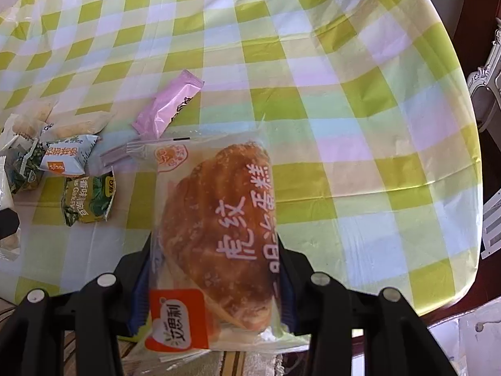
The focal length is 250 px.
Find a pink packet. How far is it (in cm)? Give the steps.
Location: (169, 104)
Opposite edges: (156, 95), (177, 113)
Span in pixels = sqrt((177 - 156)^2 + (113 - 95)^2) = 28 px
Real span: about 2.9 cm
Distance from the camera = focal length * real span / span in pixels = 250 * 2.9 / 28 = 25.9 cm
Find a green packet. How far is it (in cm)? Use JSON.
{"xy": [90, 202], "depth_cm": 18.6}
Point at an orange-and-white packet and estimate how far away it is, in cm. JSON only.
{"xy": [65, 158], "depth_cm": 20.6}
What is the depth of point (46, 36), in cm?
41.5
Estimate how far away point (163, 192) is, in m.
0.10
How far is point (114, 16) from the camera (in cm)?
41.7
